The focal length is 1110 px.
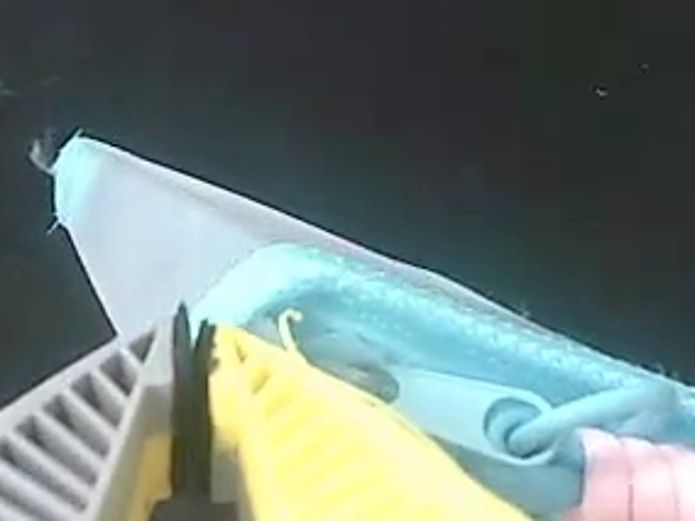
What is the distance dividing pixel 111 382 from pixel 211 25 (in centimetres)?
30.4

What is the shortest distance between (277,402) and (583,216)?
25.8cm

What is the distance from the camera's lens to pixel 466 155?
0.371 metres

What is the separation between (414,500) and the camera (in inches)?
3.89

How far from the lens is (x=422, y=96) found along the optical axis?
0.383m

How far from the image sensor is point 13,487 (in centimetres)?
9.6

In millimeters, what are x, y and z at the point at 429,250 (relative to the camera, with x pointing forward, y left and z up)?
(358, -26, 3)

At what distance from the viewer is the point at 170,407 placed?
12.0 centimetres

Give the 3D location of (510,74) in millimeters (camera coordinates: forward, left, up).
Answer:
(384, -57, 64)

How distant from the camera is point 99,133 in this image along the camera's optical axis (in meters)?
0.385

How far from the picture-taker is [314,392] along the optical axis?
0.383 feet

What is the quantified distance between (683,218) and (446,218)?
0.243 ft

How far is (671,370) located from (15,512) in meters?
0.272

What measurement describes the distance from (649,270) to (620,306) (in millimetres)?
16

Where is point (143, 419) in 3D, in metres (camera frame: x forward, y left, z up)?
(0.112, 0.020, -0.016)

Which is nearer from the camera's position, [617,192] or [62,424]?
[62,424]

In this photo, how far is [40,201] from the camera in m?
0.375

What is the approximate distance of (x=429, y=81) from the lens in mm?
385

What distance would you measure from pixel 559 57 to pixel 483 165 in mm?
51

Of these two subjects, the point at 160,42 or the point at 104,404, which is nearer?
the point at 104,404
